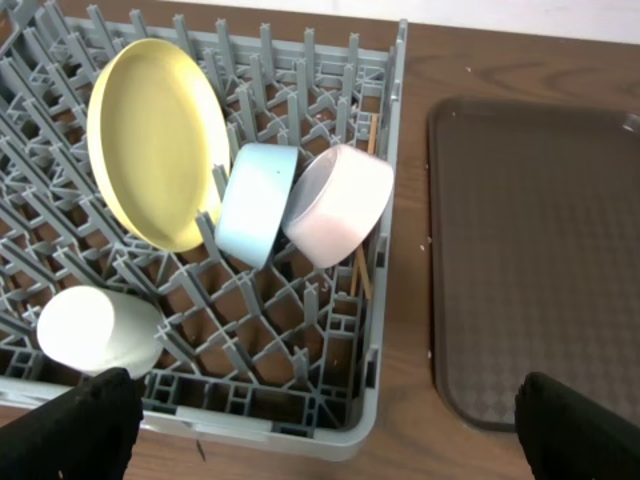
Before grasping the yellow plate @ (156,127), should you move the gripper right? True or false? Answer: False.
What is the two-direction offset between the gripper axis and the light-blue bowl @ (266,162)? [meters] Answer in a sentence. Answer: To line the gripper up with the light-blue bowl @ (266,162) in its own frame, it should move 0.050 m to the left and 0.026 m down.
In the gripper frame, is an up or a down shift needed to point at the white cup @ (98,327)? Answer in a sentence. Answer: In gripper coordinates, the vertical direction toward the white cup @ (98,327) is down.
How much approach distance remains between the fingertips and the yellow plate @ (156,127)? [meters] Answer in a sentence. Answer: Depth-wise, along the approach, the yellow plate @ (156,127) lies in front of the fingers by 0.325 m.
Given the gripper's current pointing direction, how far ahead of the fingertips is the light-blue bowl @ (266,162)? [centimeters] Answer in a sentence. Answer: The gripper's remaining advance to be level with the light-blue bowl @ (266,162) is 27.6 cm.
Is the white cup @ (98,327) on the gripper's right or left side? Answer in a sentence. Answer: Measured against the claw, the white cup @ (98,327) lies left.
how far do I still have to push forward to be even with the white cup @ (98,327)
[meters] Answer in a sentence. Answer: Projected onto the approach axis, the distance from the fingertips to the white cup @ (98,327) comes to 0.187 m.
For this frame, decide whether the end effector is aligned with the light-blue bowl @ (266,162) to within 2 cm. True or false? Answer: False.
